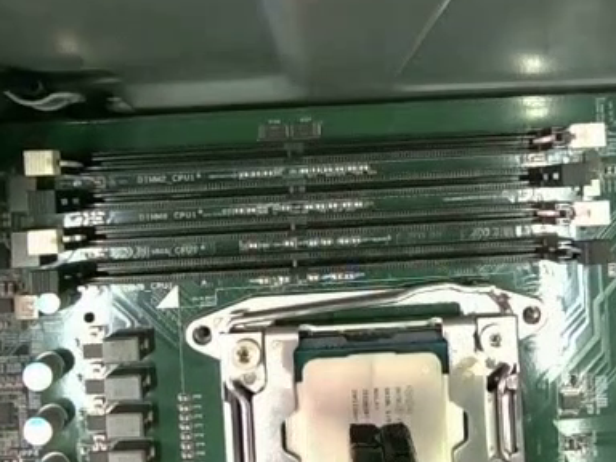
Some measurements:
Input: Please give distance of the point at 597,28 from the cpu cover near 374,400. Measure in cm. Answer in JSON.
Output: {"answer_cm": 11.0}
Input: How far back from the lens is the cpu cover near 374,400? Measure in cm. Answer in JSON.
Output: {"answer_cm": 17.6}
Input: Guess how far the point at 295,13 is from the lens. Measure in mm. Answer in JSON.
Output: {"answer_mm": 102}
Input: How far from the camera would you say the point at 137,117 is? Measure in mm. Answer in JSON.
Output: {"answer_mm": 180}
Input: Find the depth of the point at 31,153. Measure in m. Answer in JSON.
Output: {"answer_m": 0.163}
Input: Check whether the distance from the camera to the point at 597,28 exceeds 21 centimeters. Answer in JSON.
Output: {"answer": false}
